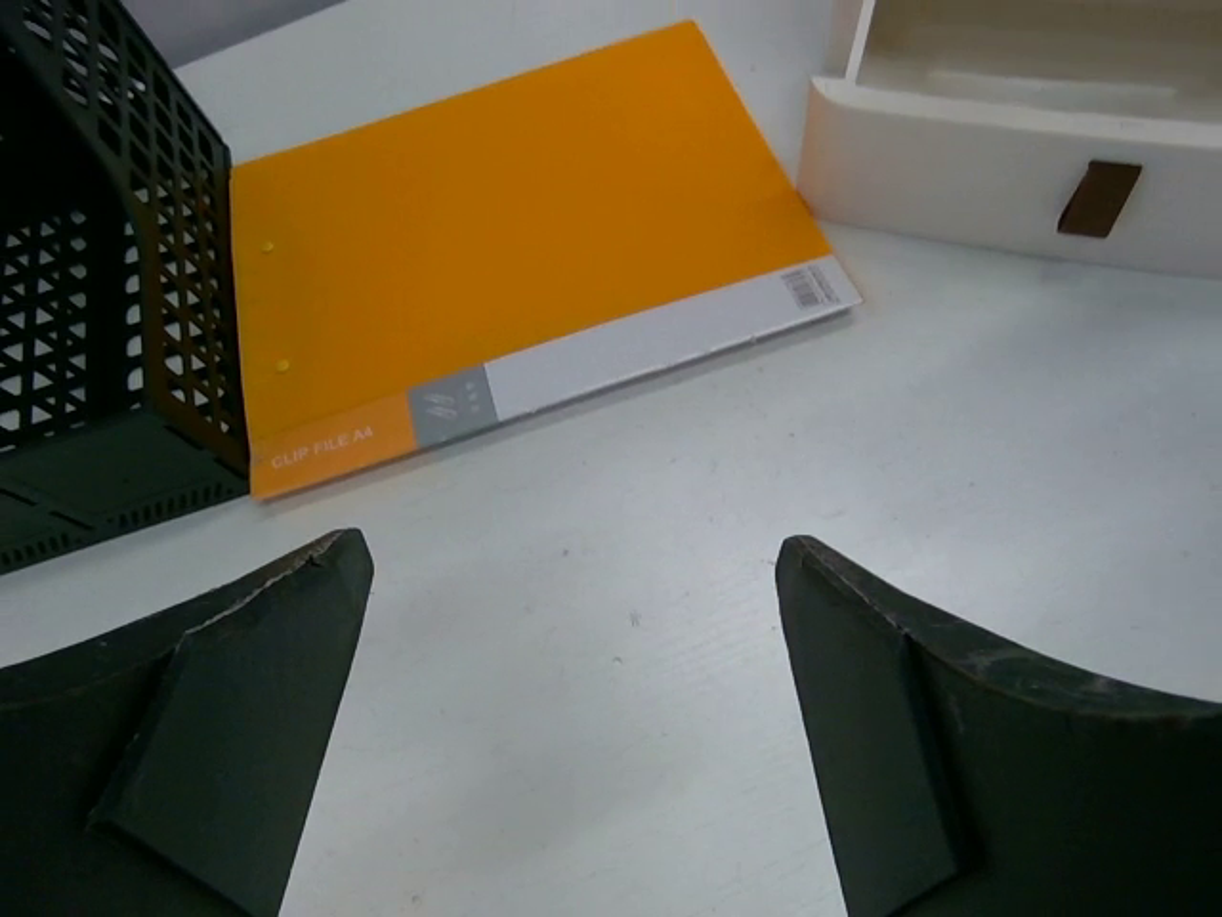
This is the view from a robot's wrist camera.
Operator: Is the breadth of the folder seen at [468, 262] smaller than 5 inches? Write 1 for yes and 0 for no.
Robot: 0
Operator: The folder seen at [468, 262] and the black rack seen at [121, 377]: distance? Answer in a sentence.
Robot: The distance from the folder seen at [468, 262] to the black rack seen at [121, 377] is 8.3 inches.
